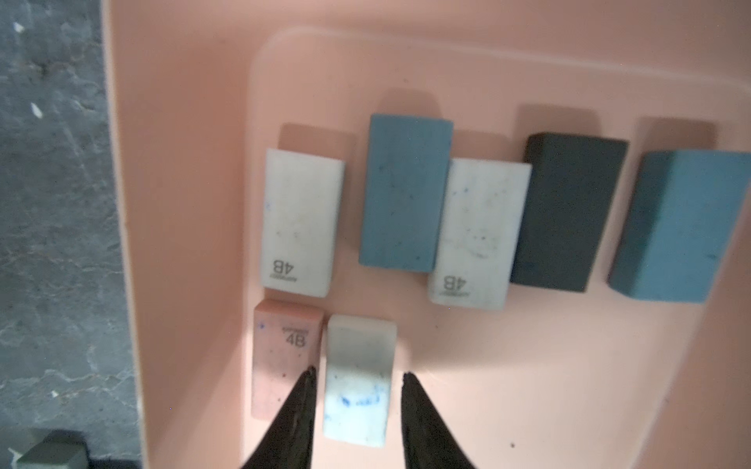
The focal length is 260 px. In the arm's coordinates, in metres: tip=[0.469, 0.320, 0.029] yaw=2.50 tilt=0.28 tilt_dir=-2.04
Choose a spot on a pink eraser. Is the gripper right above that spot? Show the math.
Pink eraser: at (285, 357)
Where the gripper would land: (364, 381)
Error right in the image ~ -0.029 m
Error up in the image ~ 0.007 m
Image right, in the arm's axes = (cos(yaw), sin(yaw)) = (cos(2.50), sin(2.50)) = (-0.801, 0.598)
Image up, in the arm's axes = (-sin(yaw), cos(yaw)) = (-0.598, -0.801)
Move = error right * image right + error up * image up = -0.029 * (-0.801, 0.598) + 0.007 * (-0.598, -0.801) = (0.019, -0.023) m
Goal = tip + move = (0.469, 0.320) + (0.019, -0.023) = (0.488, 0.297) m
Length of the move = sqrt(0.019**2 + (-0.023)**2) = 0.030 m
Lined up (within 0.02 m)? 0.030 >= 0.02, so no
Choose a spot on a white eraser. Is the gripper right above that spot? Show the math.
White eraser: at (358, 390)
Where the gripper would land: (364, 381)
Error right in the image ~ -0.002 m
Error up in the image ~ -0.004 m
Image right, in the arm's axes = (cos(yaw), sin(yaw)) = (cos(2.50), sin(2.50)) = (-0.801, 0.598)
Image up, in the arm's axes = (-sin(yaw), cos(yaw)) = (-0.598, -0.801)
Move = error right * image right + error up * image up = -0.002 * (-0.801, 0.598) + (-0.004) * (-0.598, -0.801) = (0.004, 0.002) m
Goal = tip + move = (0.469, 0.320) + (0.004, 0.002) = (0.473, 0.322) m
Length of the move = sqrt(0.004**2 + 0.002**2) = 0.004 m
Lined up (within 0.02 m)? 0.004 < 0.02, so yes
